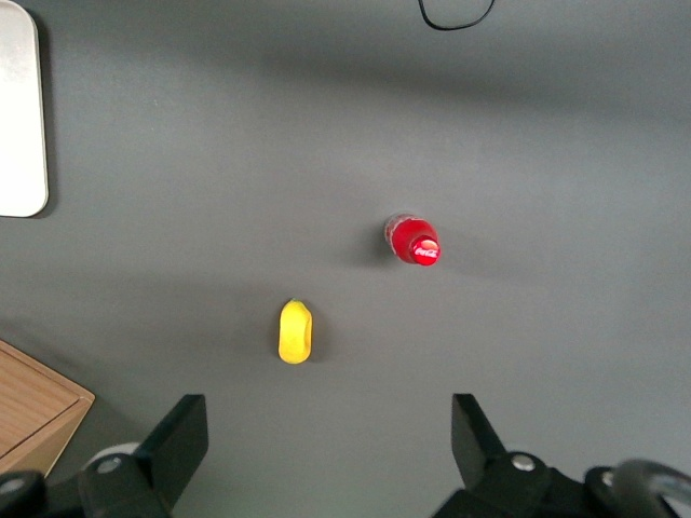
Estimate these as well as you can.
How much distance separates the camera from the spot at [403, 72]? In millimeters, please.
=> 556 mm.
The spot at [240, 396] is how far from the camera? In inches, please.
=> 25.0 in.
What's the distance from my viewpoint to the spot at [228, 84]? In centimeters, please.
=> 54.8 cm.
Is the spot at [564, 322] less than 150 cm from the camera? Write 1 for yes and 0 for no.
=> 1
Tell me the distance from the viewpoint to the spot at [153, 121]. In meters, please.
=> 0.553 m.
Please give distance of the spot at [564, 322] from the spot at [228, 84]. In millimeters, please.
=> 574 mm.
